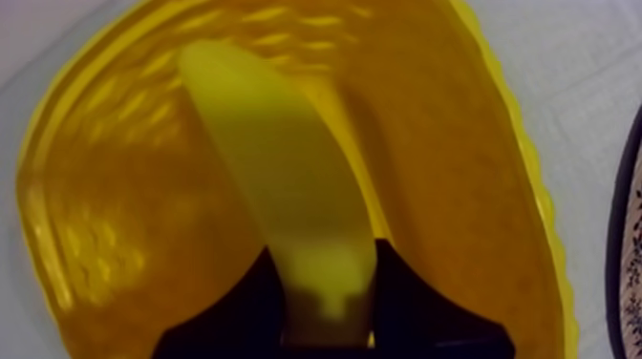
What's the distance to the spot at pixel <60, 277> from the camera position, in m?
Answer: Somewhere near 0.123 m.
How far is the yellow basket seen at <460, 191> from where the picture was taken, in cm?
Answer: 16.3 cm, roughly.
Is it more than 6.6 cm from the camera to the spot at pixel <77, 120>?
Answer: Yes
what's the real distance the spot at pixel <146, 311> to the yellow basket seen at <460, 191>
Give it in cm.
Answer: Best guess: 16.6 cm.
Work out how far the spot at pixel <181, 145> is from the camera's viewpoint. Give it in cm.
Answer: That's 20.0 cm.
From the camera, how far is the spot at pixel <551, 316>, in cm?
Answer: The camera is 11.1 cm from the spot at pixel <551, 316>.
